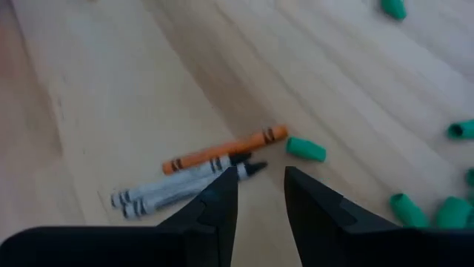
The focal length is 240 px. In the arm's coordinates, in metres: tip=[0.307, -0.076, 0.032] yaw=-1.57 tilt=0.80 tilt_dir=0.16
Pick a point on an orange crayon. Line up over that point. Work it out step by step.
Orange crayon: at (226, 149)
Where the gripper would land: (267, 191)
Offset right in the picture ≈ -0.025 m
Offset up in the picture ≈ 0.027 m
Picture right, in the arm's axes = (cos(yaw), sin(yaw)) = (cos(-1.57), sin(-1.57)) = (0.001, -1.000)
Picture up, in the arm's axes = (-sin(yaw), cos(yaw)) = (1.000, 0.001)
Move = offset right · picture right + offset up · picture up = -0.025 · (0.001, -1.000) + 0.027 · (1.000, 0.001) = (0.027, 0.025) m
New position = tip + move = (0.307, -0.076) + (0.027, 0.025) = (0.334, -0.051) m
Distance to move = √(0.027² + 0.025²) = 0.037 m
Lined up to begin with (within 0.02 m)? 0.037 ≥ 0.02, so no
